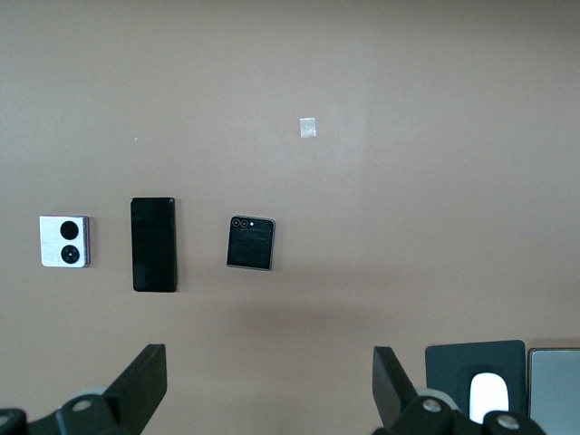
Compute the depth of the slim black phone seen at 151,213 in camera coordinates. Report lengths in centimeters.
56.8
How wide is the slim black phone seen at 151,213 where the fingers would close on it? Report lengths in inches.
2.8
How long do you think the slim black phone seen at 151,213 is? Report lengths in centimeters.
15.5
